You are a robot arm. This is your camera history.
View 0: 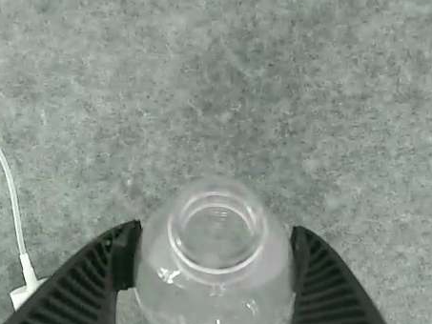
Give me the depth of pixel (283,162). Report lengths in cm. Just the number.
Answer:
24.5
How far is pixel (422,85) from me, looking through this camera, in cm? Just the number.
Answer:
25.2
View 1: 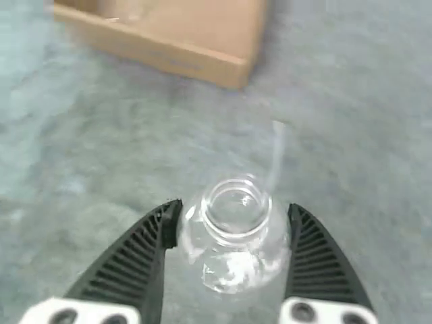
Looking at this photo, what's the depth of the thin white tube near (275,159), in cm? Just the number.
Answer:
27.5
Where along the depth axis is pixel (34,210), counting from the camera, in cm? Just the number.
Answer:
25.6
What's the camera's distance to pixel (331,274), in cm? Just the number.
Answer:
8.9
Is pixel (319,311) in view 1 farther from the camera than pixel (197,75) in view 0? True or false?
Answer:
false
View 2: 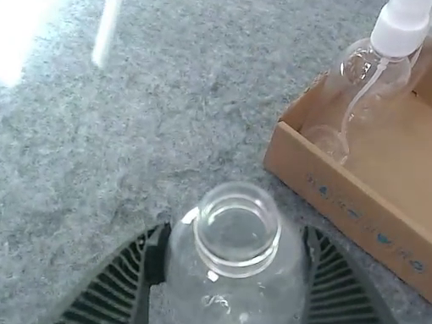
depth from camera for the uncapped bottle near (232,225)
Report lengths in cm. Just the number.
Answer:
10.6
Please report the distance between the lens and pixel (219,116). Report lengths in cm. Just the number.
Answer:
30.7
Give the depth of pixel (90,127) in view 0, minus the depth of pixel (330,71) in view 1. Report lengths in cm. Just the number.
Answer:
-5.4
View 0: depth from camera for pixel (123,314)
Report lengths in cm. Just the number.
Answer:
23.5
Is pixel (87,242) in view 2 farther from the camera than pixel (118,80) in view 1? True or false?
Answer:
false
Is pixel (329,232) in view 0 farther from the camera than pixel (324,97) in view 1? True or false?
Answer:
false
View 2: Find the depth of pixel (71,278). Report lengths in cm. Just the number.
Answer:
23.0
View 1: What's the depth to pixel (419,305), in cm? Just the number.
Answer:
26.3
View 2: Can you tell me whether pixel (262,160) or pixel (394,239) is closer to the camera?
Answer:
pixel (394,239)
